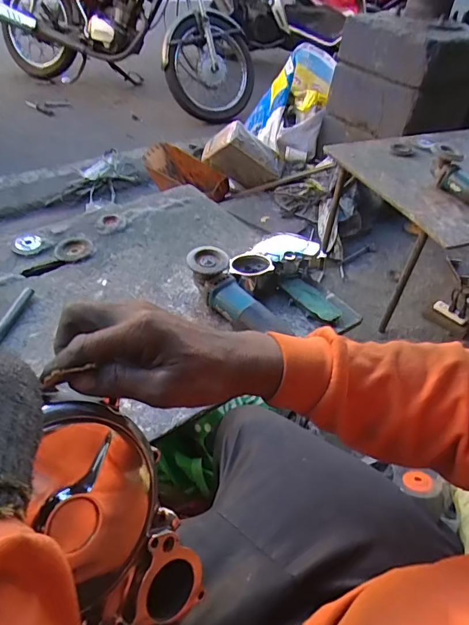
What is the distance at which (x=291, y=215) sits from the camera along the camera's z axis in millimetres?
1921

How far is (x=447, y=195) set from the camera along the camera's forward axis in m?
1.361

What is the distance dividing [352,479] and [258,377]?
0.285 m

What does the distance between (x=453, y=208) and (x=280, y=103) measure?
4.995ft

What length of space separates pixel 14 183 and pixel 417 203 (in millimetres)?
2157

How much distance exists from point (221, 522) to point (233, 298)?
16.86 inches

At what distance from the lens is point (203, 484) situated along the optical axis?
946mm

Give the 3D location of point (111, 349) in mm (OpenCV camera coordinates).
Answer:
(-80, 24, 285)

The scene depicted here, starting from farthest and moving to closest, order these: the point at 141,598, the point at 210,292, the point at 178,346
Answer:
1. the point at 210,292
2. the point at 141,598
3. the point at 178,346

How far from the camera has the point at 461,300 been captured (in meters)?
1.634

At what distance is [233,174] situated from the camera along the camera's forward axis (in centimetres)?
230.7

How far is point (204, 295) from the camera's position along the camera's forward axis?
0.862 m

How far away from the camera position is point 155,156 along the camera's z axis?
2.317 m

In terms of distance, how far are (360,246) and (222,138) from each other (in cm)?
84.8

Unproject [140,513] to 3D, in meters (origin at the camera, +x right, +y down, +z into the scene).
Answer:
(-0.081, 0.173, 0.373)

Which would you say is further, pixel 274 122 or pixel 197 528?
pixel 274 122

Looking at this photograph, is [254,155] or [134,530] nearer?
[134,530]

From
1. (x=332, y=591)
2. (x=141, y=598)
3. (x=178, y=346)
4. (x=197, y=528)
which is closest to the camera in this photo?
(x=178, y=346)

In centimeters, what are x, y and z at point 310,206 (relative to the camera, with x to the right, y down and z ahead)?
(34.3, -47.8, 196.0)

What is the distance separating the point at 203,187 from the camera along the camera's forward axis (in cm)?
255.7

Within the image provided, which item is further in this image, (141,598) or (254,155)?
(254,155)

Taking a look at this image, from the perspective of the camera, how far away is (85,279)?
0.954 m

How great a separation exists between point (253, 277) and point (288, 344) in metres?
0.569
